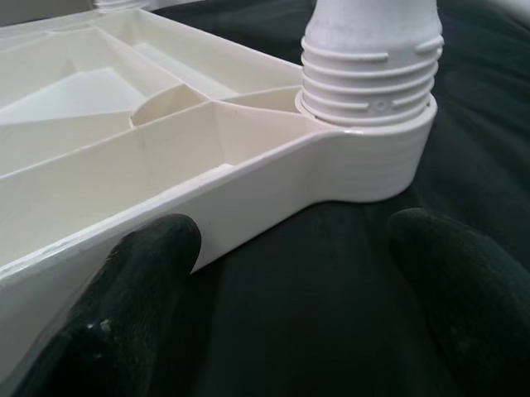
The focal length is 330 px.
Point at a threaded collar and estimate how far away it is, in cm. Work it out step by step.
Position in the image: (368, 66)
Edge pixels: (302, 63), (437, 63)
Apparent span = 437 - 302 = 135 px
Actual span ≈ 4.5 cm
Depth = focal length * actual span / apparent span = 330 * 4.5 / 135 = 11.0 cm
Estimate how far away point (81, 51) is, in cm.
27.5
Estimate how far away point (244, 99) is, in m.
0.153
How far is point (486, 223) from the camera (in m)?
0.124
